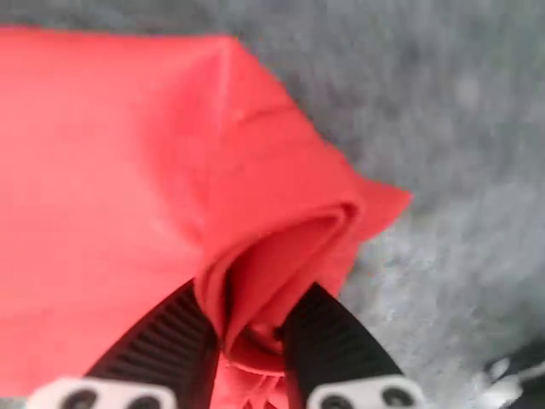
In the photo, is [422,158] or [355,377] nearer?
[355,377]

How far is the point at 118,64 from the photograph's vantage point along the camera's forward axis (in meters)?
0.092

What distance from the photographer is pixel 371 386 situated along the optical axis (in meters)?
0.075

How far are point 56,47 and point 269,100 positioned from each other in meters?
0.051

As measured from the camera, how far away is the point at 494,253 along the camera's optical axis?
0.429 feet

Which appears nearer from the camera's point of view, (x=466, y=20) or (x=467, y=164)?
(x=466, y=20)

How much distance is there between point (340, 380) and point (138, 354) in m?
0.044

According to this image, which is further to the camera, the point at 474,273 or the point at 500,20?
the point at 474,273

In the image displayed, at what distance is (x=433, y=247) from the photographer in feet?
0.429

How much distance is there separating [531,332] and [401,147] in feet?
0.369

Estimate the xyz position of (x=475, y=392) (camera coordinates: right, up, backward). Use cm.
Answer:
(10.4, -9.6, -19.5)

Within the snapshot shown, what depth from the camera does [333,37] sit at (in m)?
0.088

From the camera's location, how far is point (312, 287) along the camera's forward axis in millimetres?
116

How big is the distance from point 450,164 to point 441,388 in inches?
5.44

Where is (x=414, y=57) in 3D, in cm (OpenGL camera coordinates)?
(3.4, 3.3, -9.0)

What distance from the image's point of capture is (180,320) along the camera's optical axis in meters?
0.099

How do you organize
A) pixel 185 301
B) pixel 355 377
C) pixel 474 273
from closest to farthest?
pixel 355 377, pixel 185 301, pixel 474 273

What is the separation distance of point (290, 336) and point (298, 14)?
76 millimetres

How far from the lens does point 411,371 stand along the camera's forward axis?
18.5cm

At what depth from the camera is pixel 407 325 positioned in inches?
6.33

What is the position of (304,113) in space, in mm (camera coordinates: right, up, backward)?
(9, 23, -100)

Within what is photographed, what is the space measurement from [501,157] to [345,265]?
0.188ft

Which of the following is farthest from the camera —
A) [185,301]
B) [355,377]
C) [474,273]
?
[474,273]
